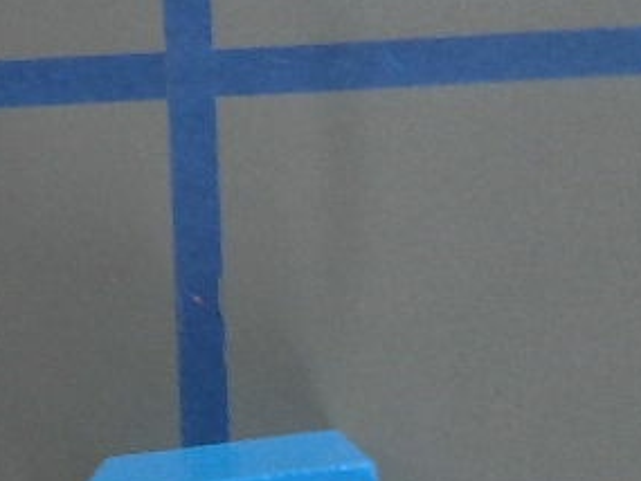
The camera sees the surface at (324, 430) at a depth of 8.4 inches.
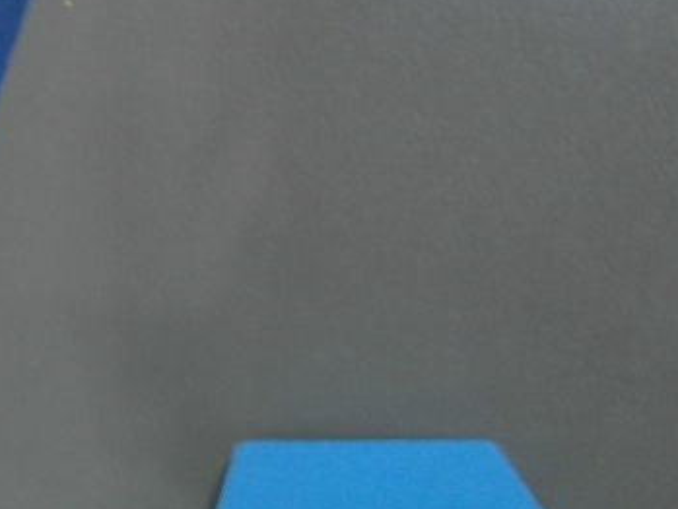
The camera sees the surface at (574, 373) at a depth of 7.1 inches.
